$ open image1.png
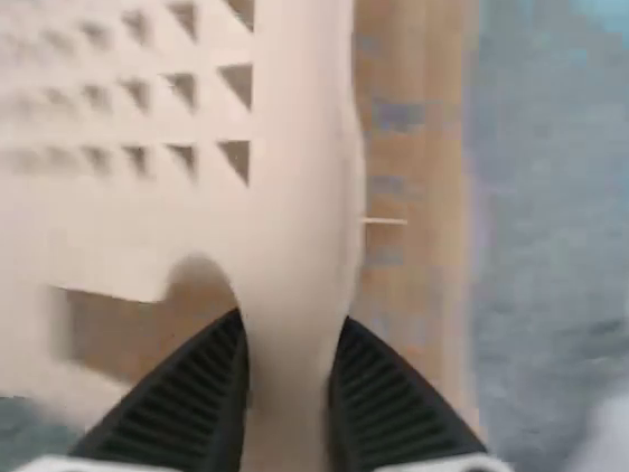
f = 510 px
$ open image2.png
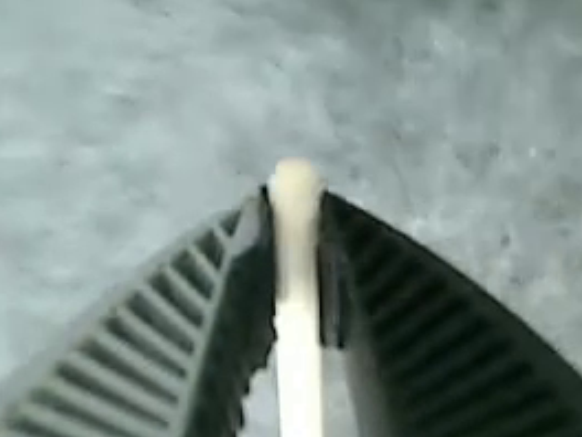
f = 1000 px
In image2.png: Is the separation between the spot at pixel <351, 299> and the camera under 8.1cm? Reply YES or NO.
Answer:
NO
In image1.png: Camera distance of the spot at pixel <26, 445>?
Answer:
approx. 24.2cm
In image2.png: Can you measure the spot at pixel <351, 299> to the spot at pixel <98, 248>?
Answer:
approx. 5.8cm
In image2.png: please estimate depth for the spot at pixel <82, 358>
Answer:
approx. 10.1cm
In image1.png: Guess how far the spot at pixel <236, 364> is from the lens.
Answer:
approx. 10.5cm
